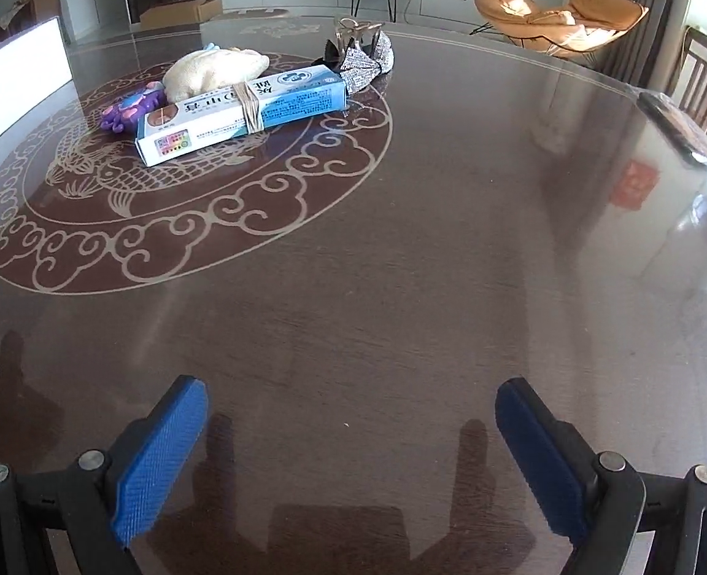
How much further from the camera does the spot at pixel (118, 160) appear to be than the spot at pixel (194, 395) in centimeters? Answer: The gap is 11.2 centimeters.
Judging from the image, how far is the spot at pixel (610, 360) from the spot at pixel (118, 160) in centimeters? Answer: roughly 31.0 centimeters
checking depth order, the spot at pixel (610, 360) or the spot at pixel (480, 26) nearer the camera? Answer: The spot at pixel (610, 360) sits closer.
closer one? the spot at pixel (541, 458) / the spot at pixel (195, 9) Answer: The spot at pixel (541, 458).
